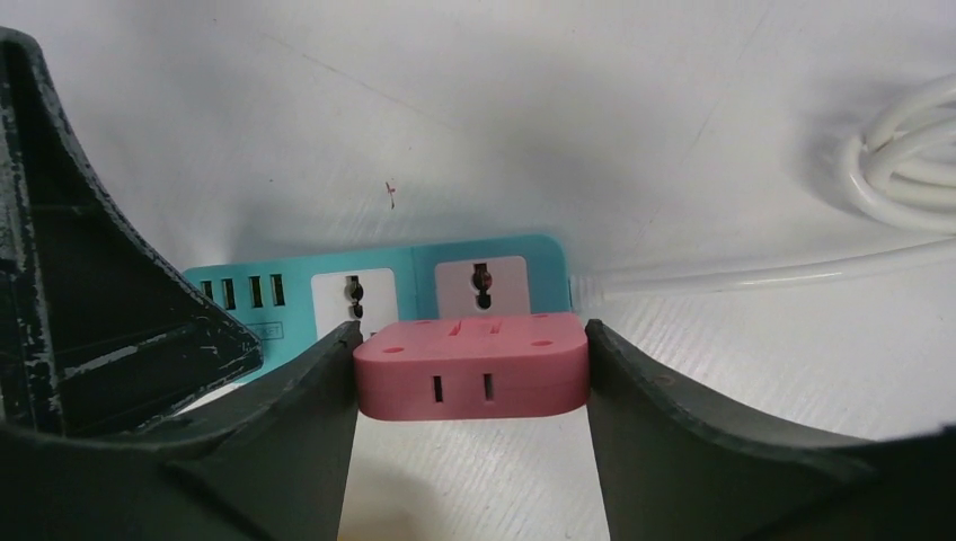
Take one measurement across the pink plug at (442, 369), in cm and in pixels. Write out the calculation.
Actual span ~ 5.8 cm
Edges: (356, 374), (588, 362)
Apparent span = sqrt((588 - 356)**2 + (374 - 362)**2) = 232 px
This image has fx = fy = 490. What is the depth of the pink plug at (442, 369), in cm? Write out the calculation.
Distance = focal length * actual span / apparent span = 490 * 5.8 / 232 = 12.2 cm
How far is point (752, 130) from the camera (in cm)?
18.4
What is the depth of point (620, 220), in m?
0.194
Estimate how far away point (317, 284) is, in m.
0.184
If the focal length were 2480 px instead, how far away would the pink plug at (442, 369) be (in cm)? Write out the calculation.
Distance = focal length * actual span / apparent span = 2480 * 5.8 / 232 = 62.0 cm
